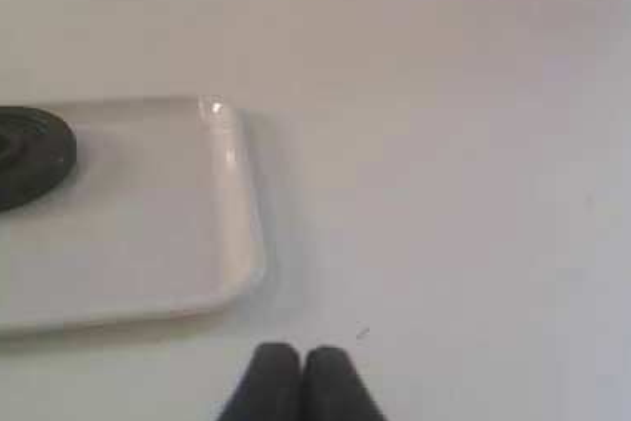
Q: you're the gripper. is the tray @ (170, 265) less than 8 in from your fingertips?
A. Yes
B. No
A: B. No
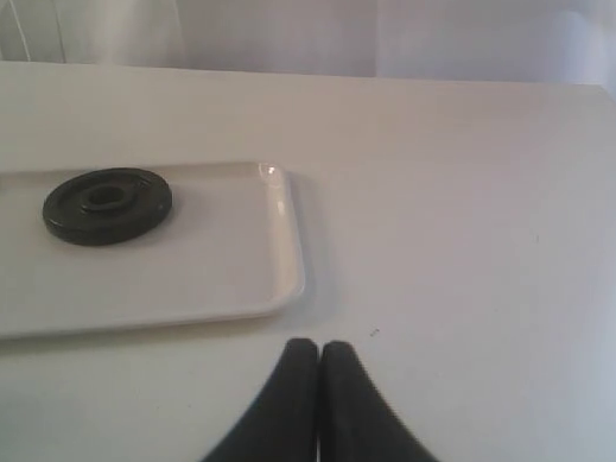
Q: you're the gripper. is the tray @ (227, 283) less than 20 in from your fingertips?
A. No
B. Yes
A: B. Yes
